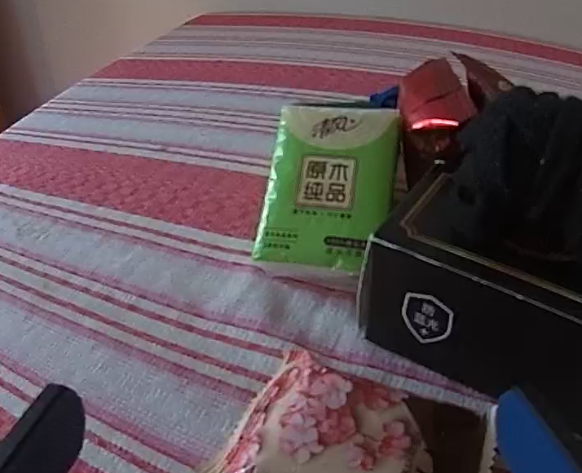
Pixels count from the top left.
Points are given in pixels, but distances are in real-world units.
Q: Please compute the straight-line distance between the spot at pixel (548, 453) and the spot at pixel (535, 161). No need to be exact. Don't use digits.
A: Seven centimetres
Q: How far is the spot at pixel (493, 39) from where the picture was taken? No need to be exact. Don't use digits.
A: Forty-six centimetres
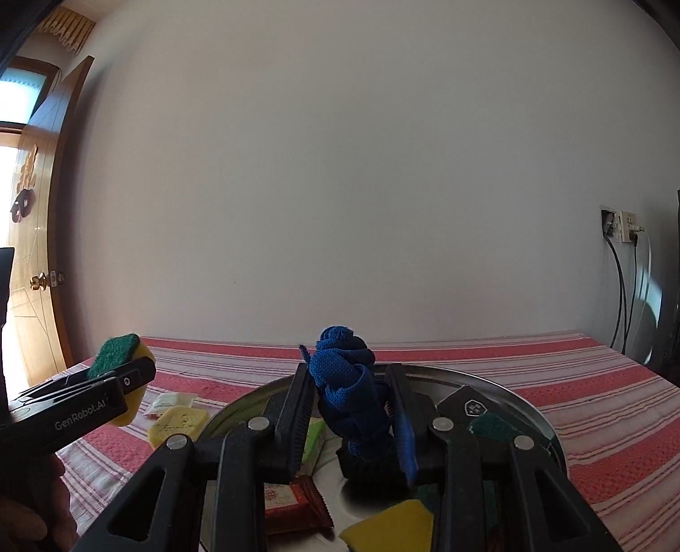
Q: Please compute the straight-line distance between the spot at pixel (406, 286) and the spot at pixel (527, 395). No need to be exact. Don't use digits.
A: Thirty-one centimetres
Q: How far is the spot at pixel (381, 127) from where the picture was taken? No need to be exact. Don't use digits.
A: Fifty centimetres
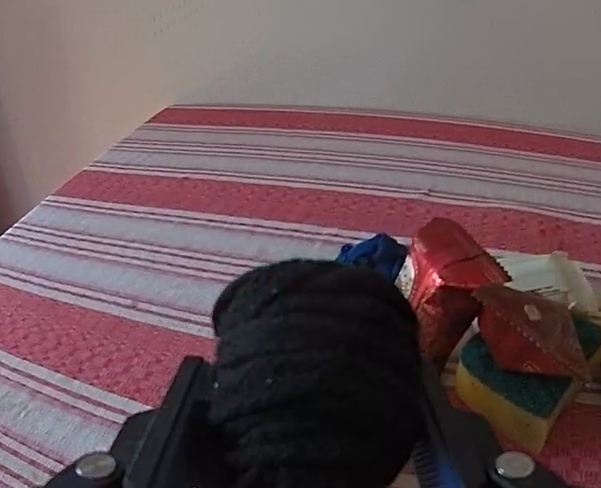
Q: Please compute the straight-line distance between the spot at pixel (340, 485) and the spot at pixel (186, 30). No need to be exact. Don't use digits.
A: Fifty-six centimetres
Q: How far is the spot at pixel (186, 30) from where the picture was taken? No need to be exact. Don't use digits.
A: Fifty-five centimetres
